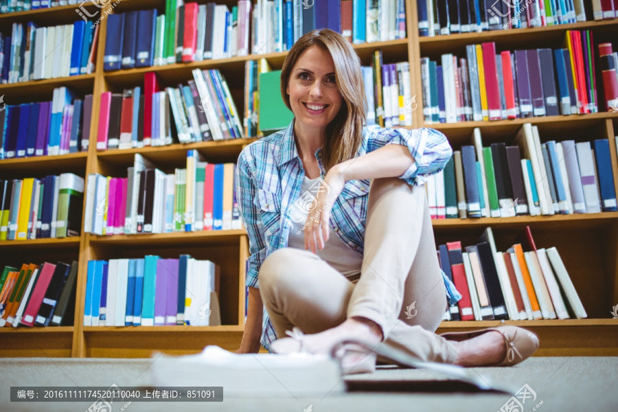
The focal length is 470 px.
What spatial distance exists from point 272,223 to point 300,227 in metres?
0.07

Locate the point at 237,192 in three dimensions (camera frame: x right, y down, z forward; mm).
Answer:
(-190, -36, 1252)

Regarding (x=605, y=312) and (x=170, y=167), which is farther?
(x=170, y=167)

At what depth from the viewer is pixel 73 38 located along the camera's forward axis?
2158 millimetres

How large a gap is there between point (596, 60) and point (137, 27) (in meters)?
1.87

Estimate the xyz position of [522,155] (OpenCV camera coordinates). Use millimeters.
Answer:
(803, -190, 1777)

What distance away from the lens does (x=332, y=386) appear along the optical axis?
1.93 ft

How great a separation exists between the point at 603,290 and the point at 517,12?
43.4 inches

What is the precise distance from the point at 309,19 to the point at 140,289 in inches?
49.8

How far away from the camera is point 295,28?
6.30 ft

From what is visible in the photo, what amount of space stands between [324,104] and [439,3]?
0.92m

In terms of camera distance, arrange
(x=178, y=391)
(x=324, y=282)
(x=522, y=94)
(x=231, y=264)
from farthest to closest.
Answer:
(x=231, y=264), (x=522, y=94), (x=324, y=282), (x=178, y=391)

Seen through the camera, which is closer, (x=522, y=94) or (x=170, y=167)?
(x=522, y=94)

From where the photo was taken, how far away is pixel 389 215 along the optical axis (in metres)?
0.81

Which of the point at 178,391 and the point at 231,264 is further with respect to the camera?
the point at 231,264

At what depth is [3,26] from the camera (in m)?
2.31

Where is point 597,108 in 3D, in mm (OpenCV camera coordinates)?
(1029, -346, 1683)

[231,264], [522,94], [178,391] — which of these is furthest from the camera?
[231,264]

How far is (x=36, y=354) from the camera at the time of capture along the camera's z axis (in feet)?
6.50

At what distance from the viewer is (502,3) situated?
180 centimetres

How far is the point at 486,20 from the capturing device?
180 cm

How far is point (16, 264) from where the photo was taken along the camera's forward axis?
2.23 metres

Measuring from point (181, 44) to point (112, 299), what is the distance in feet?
3.59
